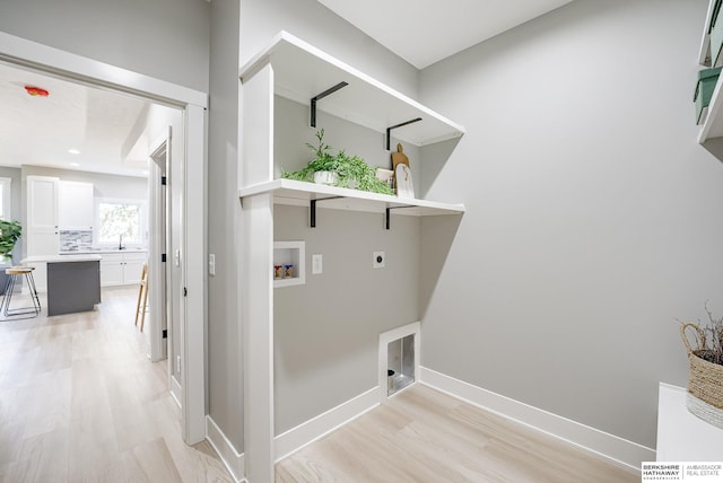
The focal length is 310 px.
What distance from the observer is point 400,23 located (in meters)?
1.99

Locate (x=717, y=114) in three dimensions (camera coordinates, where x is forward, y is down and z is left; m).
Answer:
(1.15, -0.47, -1.32)

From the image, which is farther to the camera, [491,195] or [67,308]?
[67,308]

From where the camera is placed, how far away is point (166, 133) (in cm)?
229

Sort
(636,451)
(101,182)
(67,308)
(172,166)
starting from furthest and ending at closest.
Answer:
(101,182) > (67,308) > (172,166) > (636,451)

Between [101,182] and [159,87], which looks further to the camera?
[101,182]

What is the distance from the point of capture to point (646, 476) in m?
1.23

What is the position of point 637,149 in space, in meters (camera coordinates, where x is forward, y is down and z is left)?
(1.58, -0.47, -1.41)

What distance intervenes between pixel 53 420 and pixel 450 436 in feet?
8.40

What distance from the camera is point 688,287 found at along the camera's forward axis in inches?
57.3

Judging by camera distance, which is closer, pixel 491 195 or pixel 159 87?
pixel 159 87

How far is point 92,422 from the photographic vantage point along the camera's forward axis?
2.02 m

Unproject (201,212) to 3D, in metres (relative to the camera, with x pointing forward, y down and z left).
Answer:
(1.79, -0.17, 0.92)

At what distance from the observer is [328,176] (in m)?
1.61

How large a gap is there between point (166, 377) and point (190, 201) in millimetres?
1834

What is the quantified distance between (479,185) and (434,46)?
1.06 meters

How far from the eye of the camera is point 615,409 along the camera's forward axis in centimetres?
165

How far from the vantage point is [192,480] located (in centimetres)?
154

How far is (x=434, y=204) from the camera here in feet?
6.40

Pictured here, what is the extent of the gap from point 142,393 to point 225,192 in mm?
1939

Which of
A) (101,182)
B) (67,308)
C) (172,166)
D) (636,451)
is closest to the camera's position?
(636,451)

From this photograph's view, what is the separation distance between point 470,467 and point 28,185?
8295 millimetres

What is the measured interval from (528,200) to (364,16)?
1547 mm
